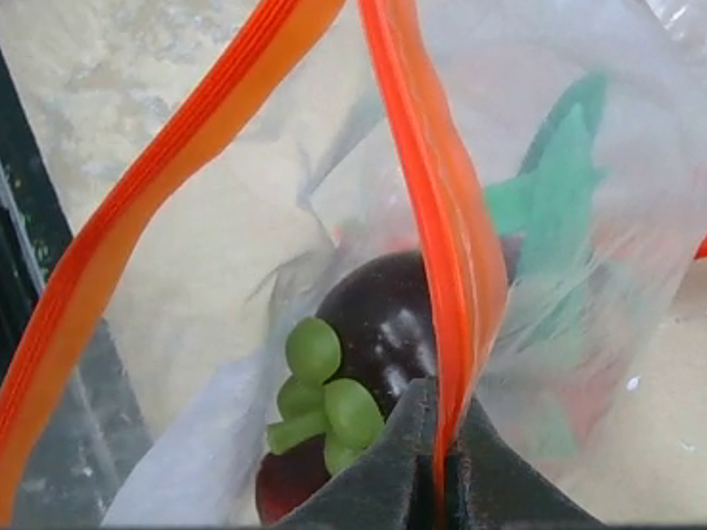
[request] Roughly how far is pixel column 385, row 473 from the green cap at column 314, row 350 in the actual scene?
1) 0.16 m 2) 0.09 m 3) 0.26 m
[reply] 2
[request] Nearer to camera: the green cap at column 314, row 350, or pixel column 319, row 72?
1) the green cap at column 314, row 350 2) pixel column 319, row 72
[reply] 1
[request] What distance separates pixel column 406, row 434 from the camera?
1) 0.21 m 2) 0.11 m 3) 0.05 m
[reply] 2
